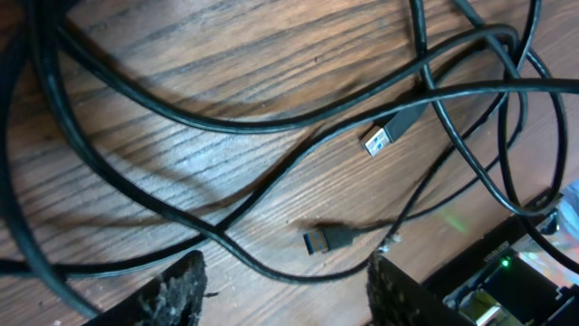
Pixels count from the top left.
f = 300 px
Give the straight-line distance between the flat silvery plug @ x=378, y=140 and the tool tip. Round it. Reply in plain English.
From the end effector fingertips to the flat silvery plug @ x=378, y=140 it is 8 centimeters.

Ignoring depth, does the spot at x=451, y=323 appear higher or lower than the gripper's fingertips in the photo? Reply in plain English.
The spot at x=451, y=323 is lower in the photo.

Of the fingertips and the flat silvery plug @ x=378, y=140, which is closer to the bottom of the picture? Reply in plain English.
The fingertips are closer to the bottom edge than the flat silvery plug @ x=378, y=140.

